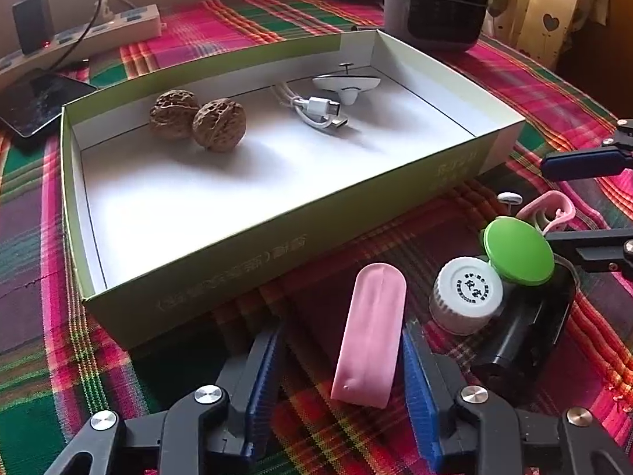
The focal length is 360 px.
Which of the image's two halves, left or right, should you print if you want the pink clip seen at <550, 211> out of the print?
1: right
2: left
2: left
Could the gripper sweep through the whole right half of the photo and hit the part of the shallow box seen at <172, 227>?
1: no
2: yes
1: no
